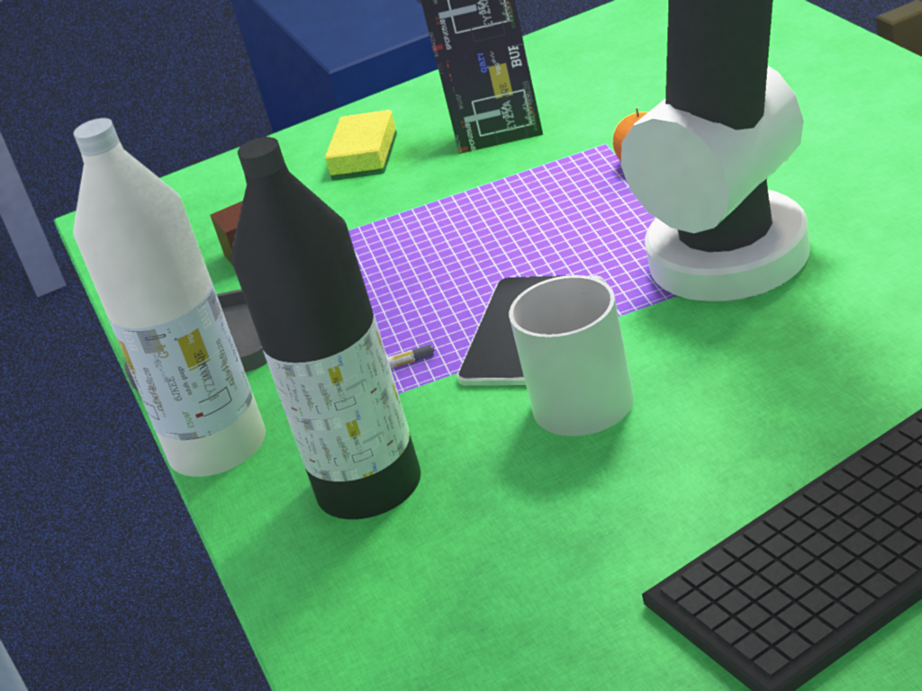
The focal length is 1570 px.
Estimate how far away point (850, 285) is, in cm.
135.2
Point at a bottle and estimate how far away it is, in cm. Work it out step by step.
Position in the image: (320, 340)
Edge pixels: (261, 345), (371, 308)
Size in pixels = √((371 - 261)² + (345 - 308)²) = 116 px
Actual size ≈ 8.6 cm
Distance from the camera = focal length × actual size / size in pixels = 1570 × 8.6 / 116 = 116.4 cm
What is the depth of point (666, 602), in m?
1.073
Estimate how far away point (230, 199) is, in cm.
174.2
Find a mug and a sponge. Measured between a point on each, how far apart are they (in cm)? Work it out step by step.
Mug: at (573, 363), depth ≈ 122.4 cm
Sponge: at (361, 145), depth ≈ 171.0 cm
Offset across the image ≈ 30.3 cm
Depth offset = 171.0 - 122.4 = 48.6 cm
Total distance = √(offset across the image² + depth offset²) = √(30.3² + 48.6²) = 57.3 cm
